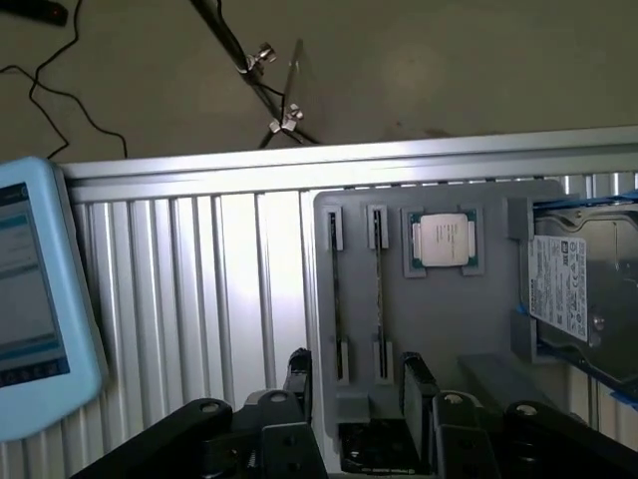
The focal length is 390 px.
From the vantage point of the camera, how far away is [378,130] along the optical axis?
118.0cm

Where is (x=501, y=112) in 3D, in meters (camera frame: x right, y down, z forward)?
(0.546, -0.391, 1.158)

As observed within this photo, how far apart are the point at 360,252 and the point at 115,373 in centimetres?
25.0

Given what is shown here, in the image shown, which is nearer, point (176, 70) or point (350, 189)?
point (350, 189)

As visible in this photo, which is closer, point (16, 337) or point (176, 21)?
point (16, 337)

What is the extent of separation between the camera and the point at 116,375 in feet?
1.171

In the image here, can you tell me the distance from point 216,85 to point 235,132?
161 millimetres

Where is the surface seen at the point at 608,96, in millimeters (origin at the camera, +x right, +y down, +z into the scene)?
(846, -430, 1132)

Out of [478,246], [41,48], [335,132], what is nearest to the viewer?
[478,246]

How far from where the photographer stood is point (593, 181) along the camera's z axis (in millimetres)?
325

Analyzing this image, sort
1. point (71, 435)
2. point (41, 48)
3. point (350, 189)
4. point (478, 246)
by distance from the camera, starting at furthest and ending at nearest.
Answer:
1. point (41, 48)
2. point (71, 435)
3. point (350, 189)
4. point (478, 246)

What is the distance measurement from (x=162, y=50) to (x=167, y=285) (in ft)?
3.802

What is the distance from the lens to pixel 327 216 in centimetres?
30.9

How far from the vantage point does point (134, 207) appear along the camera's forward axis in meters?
0.352

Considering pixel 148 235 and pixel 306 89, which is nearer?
pixel 148 235

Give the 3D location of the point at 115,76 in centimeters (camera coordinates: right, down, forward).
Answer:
(-65.4, -53.9, 125.0)

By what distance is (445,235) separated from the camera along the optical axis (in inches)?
12.34

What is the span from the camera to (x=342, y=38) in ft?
3.865

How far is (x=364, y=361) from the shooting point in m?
0.332

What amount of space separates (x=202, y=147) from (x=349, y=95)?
48.1 cm

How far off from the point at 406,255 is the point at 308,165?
0.371 ft

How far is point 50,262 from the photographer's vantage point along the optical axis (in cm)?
31.7

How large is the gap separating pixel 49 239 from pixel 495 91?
47.76 inches
